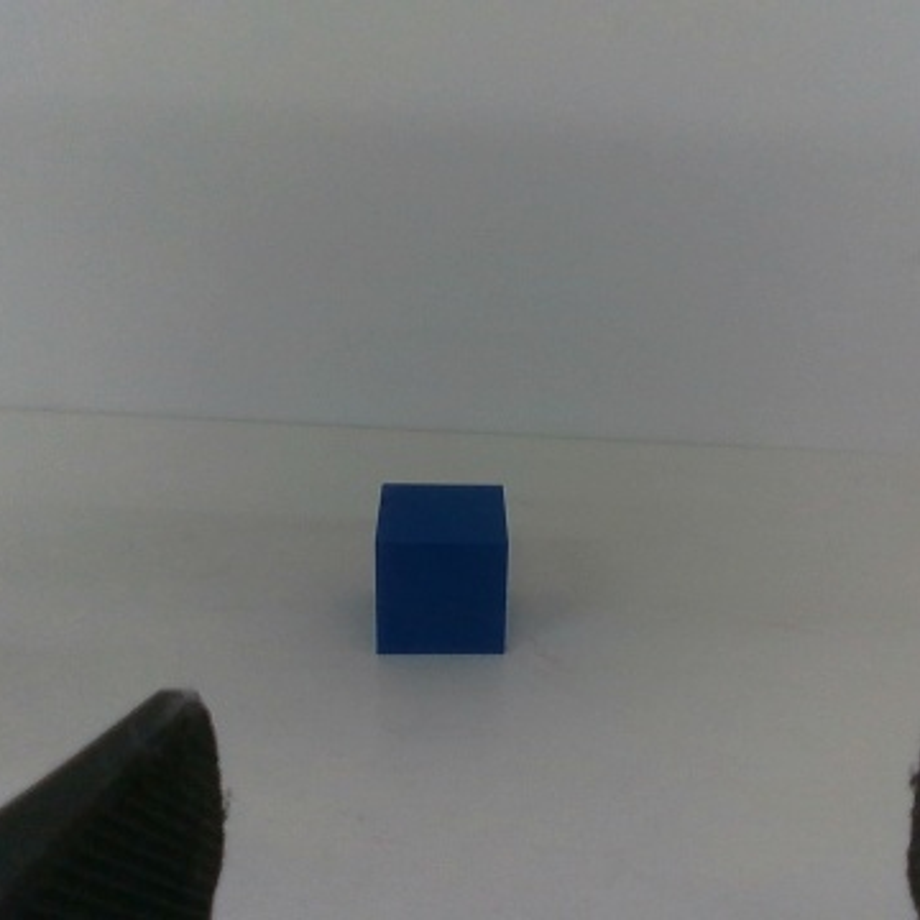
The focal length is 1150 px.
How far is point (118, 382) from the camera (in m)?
0.670
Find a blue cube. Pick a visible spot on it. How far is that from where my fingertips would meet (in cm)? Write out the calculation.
Where the fingertips would meet: at (567, 777), depth: about 11.9 cm
Blue cube: at (443, 522), depth: about 44.4 cm
Ahead = object depth - fingertip depth = 44.4 - 11.9 = 32.5 cm
Right of the fingertips: about -2.8 cm
Down from the fingertips: about -1.0 cm
Distance = sqrt(ahead^2 + right^2 + down^2) = sqrt(32.5^2 + (-2.8)^2 + (-1.0)^2) = 32.6 cm
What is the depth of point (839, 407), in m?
0.649
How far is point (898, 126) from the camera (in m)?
0.586
